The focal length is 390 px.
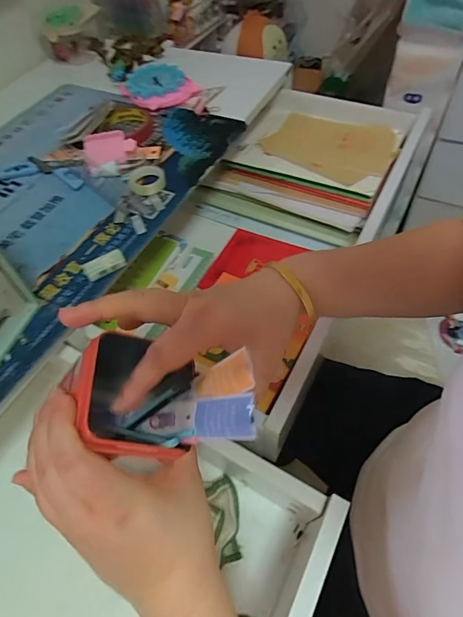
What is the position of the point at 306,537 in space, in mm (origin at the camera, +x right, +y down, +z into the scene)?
(76, 234, 411)

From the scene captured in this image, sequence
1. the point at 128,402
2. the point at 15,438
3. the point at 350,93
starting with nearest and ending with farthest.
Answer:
the point at 128,402 → the point at 15,438 → the point at 350,93

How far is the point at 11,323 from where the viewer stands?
15.74 inches

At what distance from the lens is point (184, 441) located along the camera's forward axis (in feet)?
0.816

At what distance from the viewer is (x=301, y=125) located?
0.678 m

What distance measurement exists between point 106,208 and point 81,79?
371 millimetres

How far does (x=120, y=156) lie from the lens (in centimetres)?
54.9

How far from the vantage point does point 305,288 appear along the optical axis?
0.965 ft

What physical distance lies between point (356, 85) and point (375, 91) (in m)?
0.078

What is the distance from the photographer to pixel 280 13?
1.045 meters

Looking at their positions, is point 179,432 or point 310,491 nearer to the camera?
point 179,432

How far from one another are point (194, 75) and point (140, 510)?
2.517 ft

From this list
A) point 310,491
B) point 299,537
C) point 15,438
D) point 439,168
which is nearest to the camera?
point 310,491

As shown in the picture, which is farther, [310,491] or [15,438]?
[15,438]

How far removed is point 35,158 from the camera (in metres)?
0.578

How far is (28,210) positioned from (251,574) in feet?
1.651

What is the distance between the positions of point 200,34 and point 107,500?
0.967 m

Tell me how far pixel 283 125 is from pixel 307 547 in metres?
0.621

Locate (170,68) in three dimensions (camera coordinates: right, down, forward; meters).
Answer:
(-0.106, -0.415, 0.661)

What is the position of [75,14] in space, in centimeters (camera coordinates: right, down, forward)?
(-29.8, -56.3, 72.2)

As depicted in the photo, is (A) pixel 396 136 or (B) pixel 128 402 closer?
(B) pixel 128 402

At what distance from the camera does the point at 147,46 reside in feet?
2.343

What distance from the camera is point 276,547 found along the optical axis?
1.329 ft
